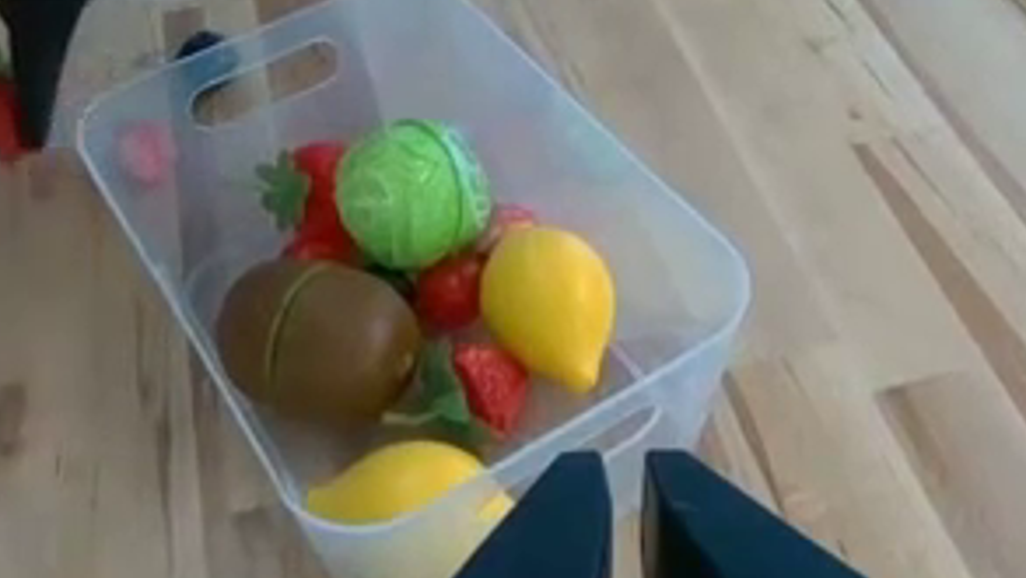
Across the image, toward the yellow lemon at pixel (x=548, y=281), which way does the produce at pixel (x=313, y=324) need to go? Left or right?

right

Is the width of the yellow lemon too great for fingers that open to 1.7 cm? Yes or no?

Yes.

Compared with 4 cm, is the produce wider? Yes or no?

Yes.

